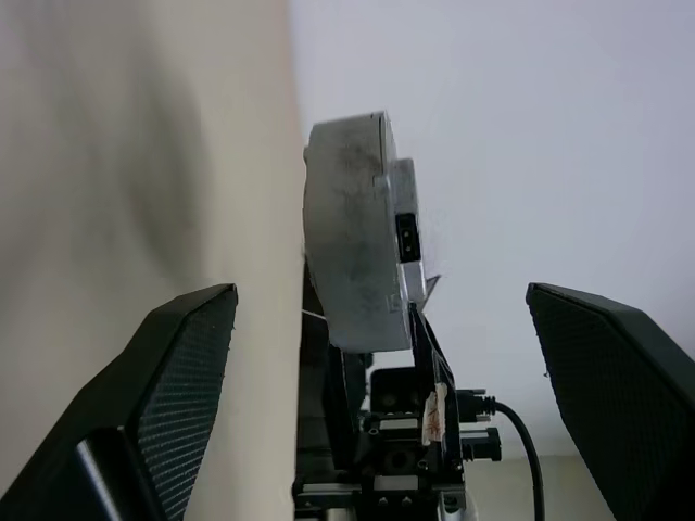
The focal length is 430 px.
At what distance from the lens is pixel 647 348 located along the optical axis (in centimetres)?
6.5

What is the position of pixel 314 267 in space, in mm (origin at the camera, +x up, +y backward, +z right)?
(-2, -110, -8)

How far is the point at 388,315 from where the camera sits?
0.115 meters

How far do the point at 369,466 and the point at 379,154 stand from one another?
0.504 ft

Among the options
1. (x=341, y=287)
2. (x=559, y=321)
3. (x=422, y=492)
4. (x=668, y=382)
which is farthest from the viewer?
(x=422, y=492)

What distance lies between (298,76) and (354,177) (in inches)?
24.75

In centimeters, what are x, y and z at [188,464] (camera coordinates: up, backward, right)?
(-3.5, -7.3, -2.8)

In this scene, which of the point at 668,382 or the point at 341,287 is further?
the point at 341,287

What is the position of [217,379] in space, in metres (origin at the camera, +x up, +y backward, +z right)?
(-0.025, -0.091, -0.028)

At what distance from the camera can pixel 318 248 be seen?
0.108 meters

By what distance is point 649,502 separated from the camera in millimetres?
64

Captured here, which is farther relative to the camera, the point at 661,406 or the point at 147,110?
the point at 147,110

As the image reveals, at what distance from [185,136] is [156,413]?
0.656ft

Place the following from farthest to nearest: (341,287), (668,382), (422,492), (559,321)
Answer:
(422,492)
(341,287)
(559,321)
(668,382)

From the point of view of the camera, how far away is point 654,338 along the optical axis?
0.221 feet

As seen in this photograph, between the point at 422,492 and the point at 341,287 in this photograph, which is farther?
the point at 422,492

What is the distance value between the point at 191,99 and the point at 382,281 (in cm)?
18.7

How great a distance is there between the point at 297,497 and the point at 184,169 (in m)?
0.174

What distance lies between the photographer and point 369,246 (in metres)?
0.105

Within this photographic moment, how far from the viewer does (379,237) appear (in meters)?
0.104

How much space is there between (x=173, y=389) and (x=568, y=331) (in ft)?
0.241

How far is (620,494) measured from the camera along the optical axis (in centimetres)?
7.0

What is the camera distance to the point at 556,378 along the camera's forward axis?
0.091 meters
